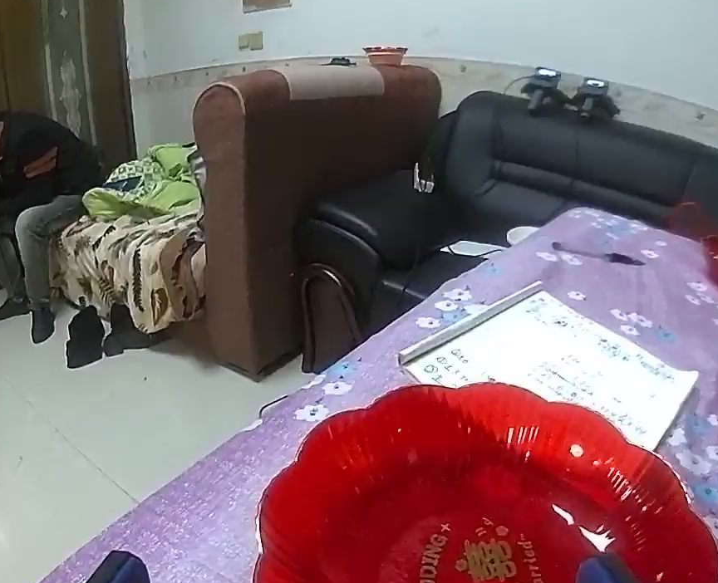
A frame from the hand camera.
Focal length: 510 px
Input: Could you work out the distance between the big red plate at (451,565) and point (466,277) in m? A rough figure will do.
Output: 0.3
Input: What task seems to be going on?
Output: handling a red dish at a table
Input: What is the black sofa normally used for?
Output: sitting on
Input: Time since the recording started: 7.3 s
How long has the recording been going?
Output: The recording has been going for 7.3 s.
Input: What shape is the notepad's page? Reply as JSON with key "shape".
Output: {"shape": "rectangular"}
